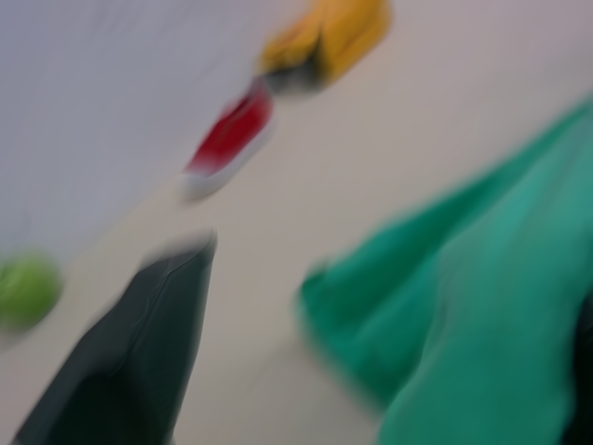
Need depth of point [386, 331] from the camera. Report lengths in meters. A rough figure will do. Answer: 0.19 m.
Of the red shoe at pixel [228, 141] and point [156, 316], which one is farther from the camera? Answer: The red shoe at pixel [228, 141].
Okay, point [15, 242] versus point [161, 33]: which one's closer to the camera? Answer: Point [15, 242].
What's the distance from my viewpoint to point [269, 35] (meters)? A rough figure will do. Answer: 0.61 m.
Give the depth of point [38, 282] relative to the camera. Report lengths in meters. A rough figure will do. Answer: 0.44 m.
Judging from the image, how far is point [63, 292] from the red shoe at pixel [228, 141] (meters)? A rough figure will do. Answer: 0.29 m.
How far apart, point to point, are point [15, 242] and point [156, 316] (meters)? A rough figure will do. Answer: 0.49 m.
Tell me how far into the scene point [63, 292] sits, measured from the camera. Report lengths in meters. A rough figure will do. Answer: 0.48 m.
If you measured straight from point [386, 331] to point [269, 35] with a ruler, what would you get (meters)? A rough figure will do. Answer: 0.57 m.
